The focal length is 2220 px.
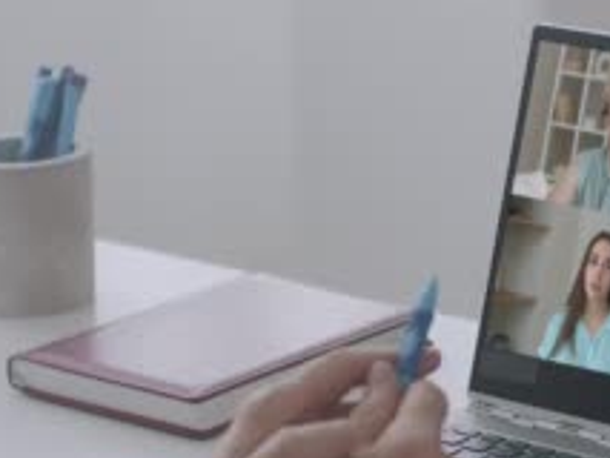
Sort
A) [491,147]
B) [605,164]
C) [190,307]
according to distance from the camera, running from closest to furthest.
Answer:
[605,164]
[190,307]
[491,147]

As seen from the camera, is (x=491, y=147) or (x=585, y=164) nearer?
(x=585, y=164)

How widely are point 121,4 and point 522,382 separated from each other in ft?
6.53

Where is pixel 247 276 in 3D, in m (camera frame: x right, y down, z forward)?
(-0.05, 0.04, 1.77)

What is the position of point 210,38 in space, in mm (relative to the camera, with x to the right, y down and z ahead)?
(-140, -283, 3333)

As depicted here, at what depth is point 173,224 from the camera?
344 centimetres

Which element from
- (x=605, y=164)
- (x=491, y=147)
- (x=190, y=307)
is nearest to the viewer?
(x=605, y=164)

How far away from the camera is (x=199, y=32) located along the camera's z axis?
333cm

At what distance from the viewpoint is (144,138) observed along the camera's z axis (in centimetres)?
340

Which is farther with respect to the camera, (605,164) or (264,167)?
(264,167)

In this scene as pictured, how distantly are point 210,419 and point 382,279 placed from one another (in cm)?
187

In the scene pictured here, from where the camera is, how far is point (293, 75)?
331 cm

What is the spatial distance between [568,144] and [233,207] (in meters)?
2.02

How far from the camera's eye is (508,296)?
1.45 m

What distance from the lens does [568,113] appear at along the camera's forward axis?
142 centimetres

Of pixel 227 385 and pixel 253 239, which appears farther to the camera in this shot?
pixel 253 239

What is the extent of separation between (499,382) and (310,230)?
1938mm

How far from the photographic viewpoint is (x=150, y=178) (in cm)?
341

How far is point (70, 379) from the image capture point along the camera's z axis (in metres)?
1.51

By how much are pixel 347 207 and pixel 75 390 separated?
6.02 ft

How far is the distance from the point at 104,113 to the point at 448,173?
567 mm

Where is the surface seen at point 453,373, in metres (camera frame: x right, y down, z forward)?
(0.10, 0.10, 1.56)

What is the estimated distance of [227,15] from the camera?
3.32 m
